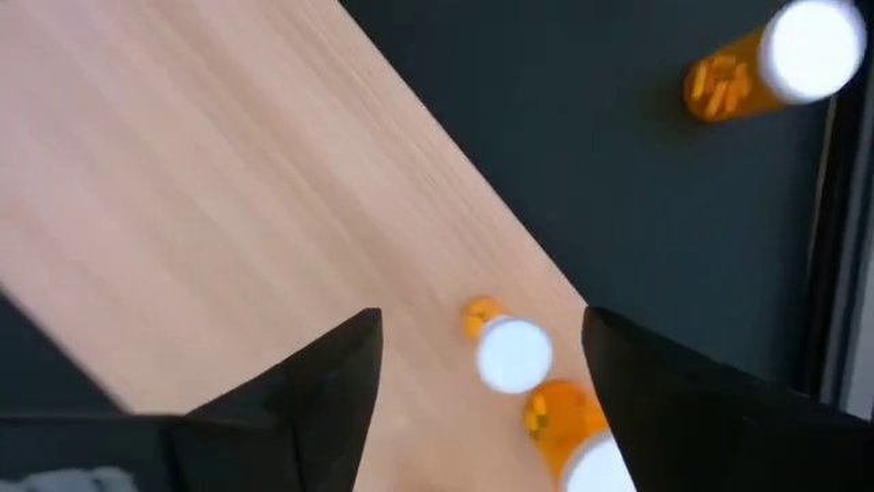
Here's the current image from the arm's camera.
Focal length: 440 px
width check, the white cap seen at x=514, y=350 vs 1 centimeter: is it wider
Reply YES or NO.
YES.
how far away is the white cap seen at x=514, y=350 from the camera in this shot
15.3 centimeters.
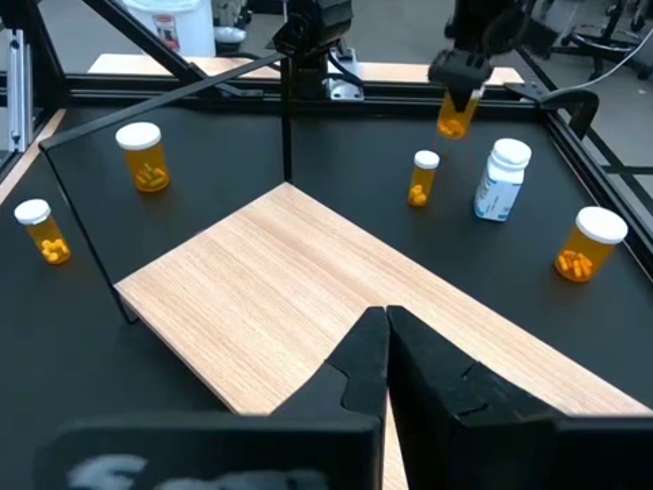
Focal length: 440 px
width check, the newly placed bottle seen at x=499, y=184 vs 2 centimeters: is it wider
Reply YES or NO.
YES.
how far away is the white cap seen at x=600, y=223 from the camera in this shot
41.6 centimeters.
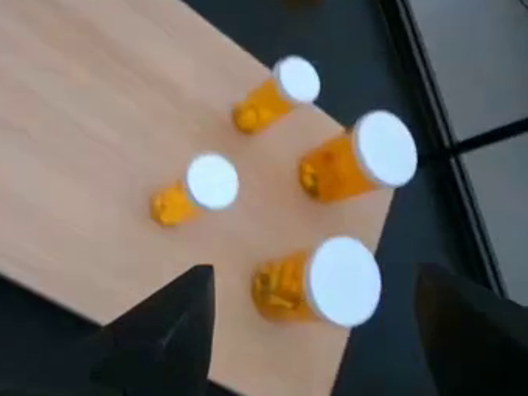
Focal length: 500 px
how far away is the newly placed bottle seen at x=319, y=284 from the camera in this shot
24.4 centimeters.
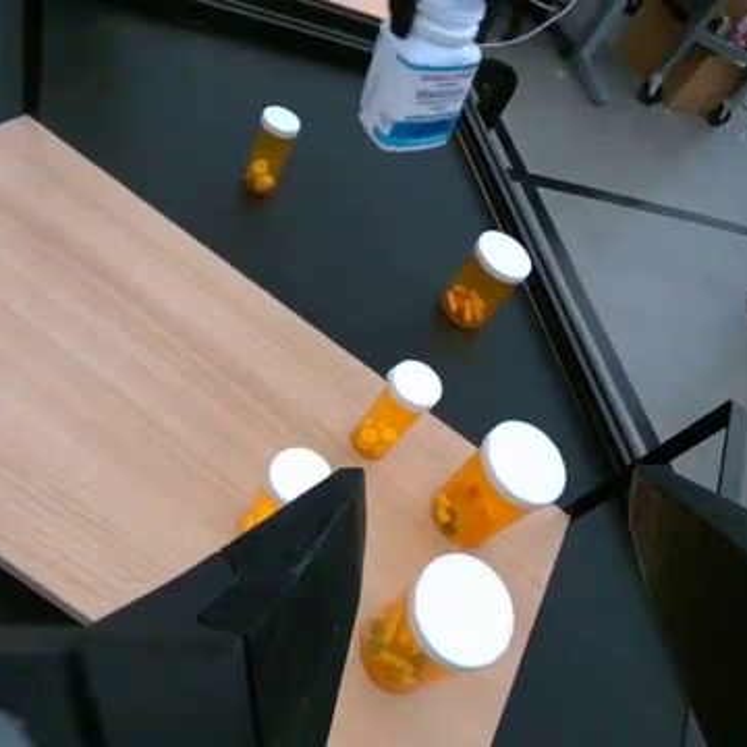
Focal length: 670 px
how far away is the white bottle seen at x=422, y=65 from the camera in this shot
33.6 centimeters.
